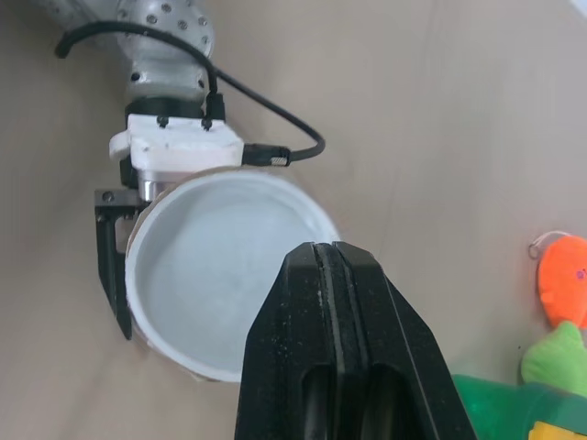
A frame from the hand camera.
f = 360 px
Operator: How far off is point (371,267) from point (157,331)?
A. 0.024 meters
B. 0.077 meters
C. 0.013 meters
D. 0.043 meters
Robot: B
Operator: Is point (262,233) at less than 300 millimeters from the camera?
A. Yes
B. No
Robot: A
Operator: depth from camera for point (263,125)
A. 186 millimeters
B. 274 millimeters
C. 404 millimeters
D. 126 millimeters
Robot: B
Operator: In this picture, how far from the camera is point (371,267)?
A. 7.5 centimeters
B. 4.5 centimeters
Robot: A
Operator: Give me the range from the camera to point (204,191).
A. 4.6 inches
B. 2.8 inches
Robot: A
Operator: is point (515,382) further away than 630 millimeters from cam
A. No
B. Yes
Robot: A
